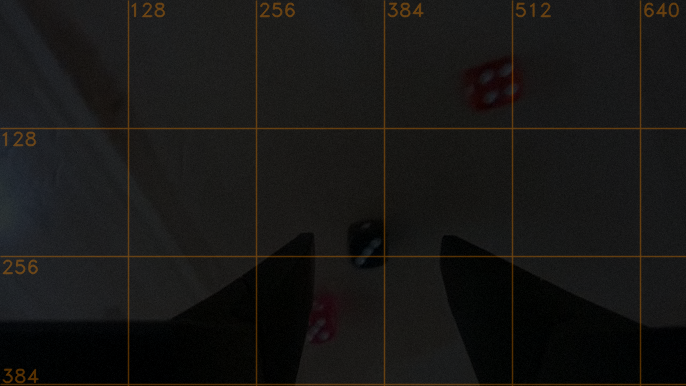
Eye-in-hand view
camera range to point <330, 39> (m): 0.116
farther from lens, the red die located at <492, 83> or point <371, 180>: point <371, 180>
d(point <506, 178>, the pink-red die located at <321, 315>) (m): 0.086
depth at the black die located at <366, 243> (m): 0.120
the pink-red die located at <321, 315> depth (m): 0.135
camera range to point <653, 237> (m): 0.122
